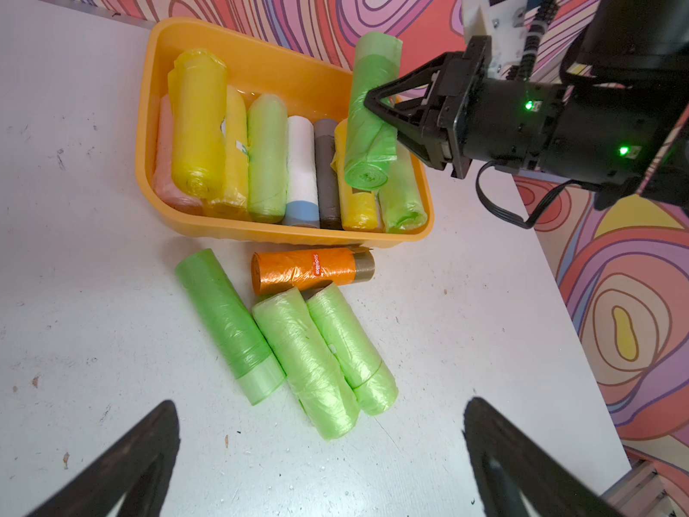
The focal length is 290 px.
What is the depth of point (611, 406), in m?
0.565
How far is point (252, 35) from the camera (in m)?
0.461
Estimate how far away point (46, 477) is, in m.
0.219
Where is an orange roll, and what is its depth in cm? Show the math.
Location: (305, 271)
Endpoints: (311, 249), (313, 287)
Size in pixels = sqrt((313 - 311)^2 + (287 - 249)^2) = 38 px
Real size: about 4.1 cm
Distance from the camera = focal length * real size / size in pixels = 290 * 4.1 / 38 = 31.3 cm
